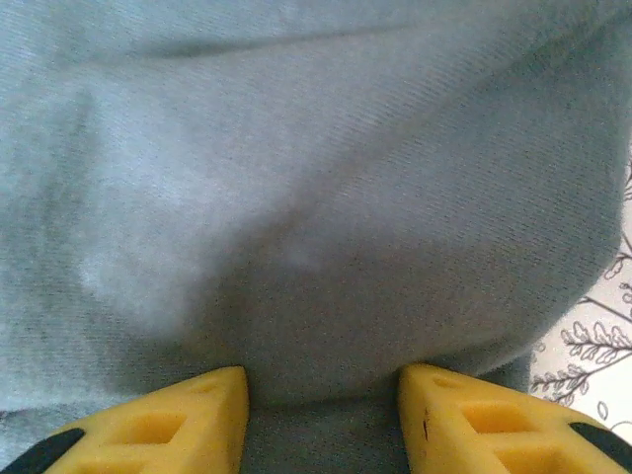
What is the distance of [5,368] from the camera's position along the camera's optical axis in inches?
3.42

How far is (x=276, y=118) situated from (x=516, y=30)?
55 millimetres

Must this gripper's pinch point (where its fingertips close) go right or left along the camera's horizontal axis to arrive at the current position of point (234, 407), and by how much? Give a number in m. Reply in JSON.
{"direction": "left", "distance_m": 0.019}

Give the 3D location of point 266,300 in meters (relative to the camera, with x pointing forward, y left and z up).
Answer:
(0.089, 0.012, -0.015)

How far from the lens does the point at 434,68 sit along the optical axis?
8.2cm

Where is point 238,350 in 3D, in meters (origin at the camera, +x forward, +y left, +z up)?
(0.090, 0.019, -0.026)

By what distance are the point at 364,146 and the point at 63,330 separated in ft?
0.264

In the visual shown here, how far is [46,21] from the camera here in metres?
0.089

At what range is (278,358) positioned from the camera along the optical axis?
89 millimetres

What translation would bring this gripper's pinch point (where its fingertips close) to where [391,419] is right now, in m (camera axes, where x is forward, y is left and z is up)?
(0.000, -0.016, -0.009)

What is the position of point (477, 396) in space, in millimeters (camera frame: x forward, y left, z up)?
(73, -30, -30)

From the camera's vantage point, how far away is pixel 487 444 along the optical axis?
0.191ft

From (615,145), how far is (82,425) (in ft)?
0.405

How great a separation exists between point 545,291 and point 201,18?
10.2 centimetres

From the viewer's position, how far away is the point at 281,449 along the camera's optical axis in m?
0.091

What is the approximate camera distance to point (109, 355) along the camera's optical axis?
0.290ft

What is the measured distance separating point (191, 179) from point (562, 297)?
0.295 ft

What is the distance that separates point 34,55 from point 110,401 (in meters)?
0.083

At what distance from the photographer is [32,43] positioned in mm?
89

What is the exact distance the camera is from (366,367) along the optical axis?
0.292 ft

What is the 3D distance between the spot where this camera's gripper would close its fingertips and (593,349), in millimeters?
67
